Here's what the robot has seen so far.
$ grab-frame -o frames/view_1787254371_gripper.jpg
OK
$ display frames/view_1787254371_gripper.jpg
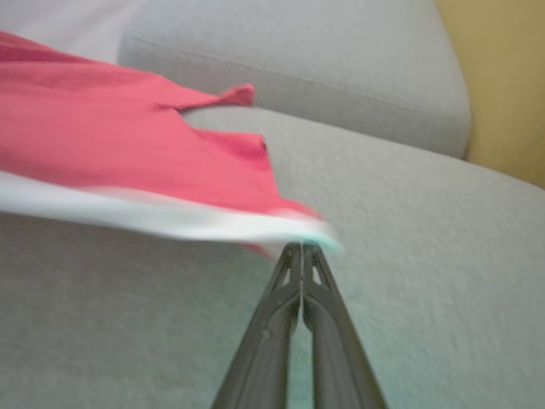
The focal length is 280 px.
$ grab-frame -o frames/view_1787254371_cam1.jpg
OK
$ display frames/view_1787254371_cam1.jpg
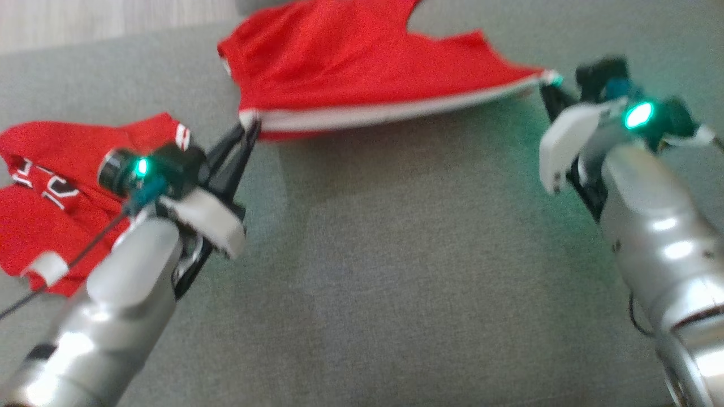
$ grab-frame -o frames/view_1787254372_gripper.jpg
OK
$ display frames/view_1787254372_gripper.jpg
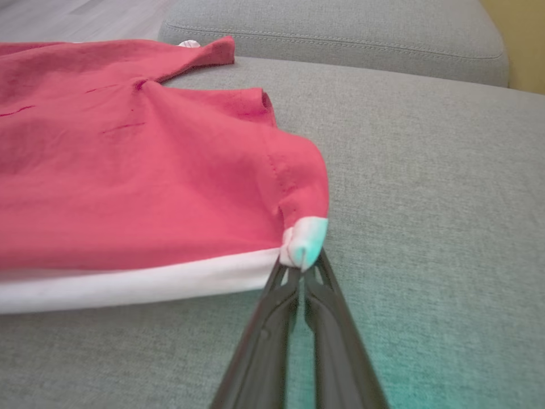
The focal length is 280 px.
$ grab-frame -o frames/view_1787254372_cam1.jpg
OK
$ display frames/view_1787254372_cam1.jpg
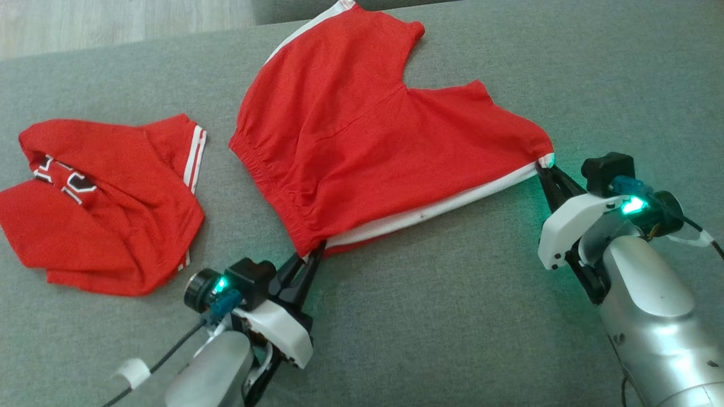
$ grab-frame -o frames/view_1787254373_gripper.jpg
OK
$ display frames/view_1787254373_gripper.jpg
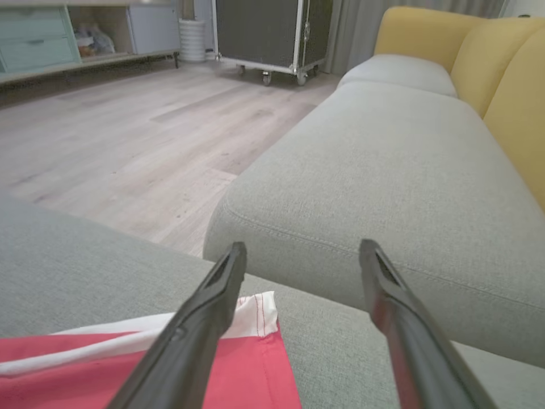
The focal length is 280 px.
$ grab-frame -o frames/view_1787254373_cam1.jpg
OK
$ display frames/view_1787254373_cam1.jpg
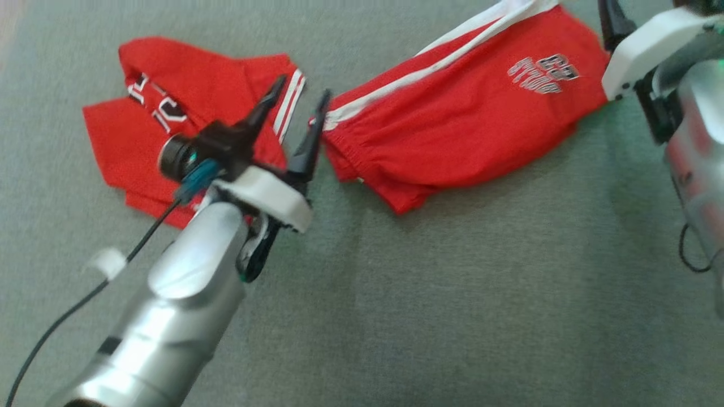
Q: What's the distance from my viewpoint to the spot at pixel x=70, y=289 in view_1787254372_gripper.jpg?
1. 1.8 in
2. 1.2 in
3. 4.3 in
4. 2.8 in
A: 3. 4.3 in
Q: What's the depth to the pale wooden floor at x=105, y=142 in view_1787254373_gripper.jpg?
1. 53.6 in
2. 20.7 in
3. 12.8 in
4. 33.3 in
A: 1. 53.6 in
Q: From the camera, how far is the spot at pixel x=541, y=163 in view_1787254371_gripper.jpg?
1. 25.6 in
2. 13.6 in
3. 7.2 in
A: 2. 13.6 in
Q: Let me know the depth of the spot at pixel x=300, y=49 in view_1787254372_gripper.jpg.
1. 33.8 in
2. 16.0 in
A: 2. 16.0 in
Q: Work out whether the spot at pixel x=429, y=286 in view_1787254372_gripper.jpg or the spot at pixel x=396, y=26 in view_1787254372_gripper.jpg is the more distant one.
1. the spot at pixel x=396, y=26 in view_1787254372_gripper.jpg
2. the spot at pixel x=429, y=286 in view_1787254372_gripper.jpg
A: 1. the spot at pixel x=396, y=26 in view_1787254372_gripper.jpg
